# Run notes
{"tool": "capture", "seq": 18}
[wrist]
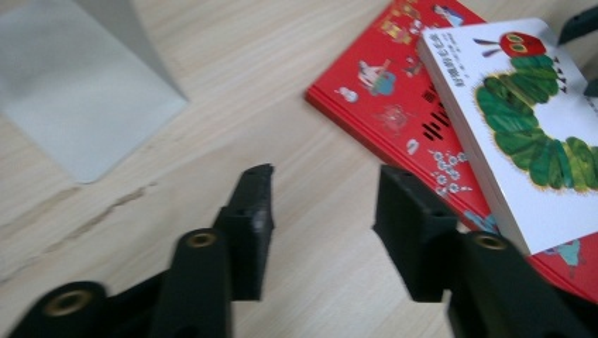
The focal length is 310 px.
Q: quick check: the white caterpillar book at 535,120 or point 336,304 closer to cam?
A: Point 336,304
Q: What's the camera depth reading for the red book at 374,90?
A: 9.1 inches
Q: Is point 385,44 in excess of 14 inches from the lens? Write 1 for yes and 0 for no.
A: 0
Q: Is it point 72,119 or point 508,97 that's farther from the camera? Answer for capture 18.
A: Point 508,97
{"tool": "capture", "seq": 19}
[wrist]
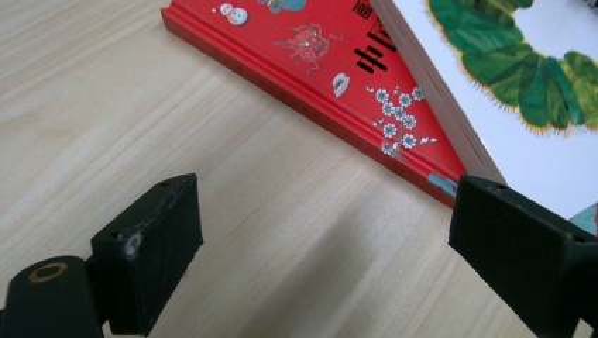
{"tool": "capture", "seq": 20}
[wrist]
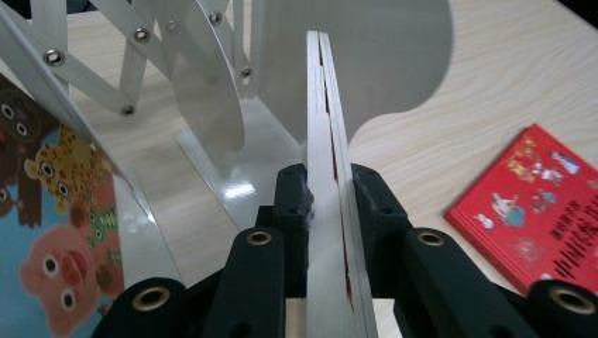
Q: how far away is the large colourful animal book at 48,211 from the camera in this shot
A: 5.8 inches
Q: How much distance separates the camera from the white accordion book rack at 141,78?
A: 7.9 inches
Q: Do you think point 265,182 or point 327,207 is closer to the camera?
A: Point 327,207
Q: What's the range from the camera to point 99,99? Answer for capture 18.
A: 8.0 inches
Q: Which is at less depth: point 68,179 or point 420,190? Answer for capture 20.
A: Point 68,179
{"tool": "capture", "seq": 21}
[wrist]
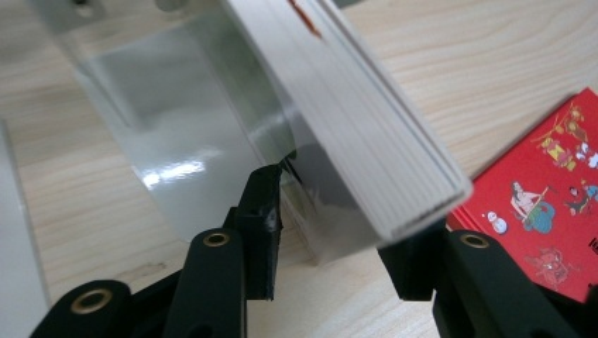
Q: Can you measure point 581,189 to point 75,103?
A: 12.7 inches
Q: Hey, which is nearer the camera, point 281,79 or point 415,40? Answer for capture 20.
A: Point 415,40
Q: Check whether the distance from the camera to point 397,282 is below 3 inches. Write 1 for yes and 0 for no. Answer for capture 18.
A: 0
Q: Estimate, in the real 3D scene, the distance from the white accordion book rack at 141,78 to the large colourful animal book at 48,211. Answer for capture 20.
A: 3.9 inches
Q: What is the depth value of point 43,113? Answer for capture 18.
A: 7.7 inches
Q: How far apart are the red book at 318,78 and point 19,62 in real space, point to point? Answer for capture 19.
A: 5.0 inches
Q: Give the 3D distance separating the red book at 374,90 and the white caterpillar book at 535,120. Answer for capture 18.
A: 4.9 inches
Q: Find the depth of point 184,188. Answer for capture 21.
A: 6.7 inches
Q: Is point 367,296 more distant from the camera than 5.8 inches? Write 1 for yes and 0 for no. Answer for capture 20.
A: 0
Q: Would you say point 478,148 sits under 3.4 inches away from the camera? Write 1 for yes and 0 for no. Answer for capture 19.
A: 0
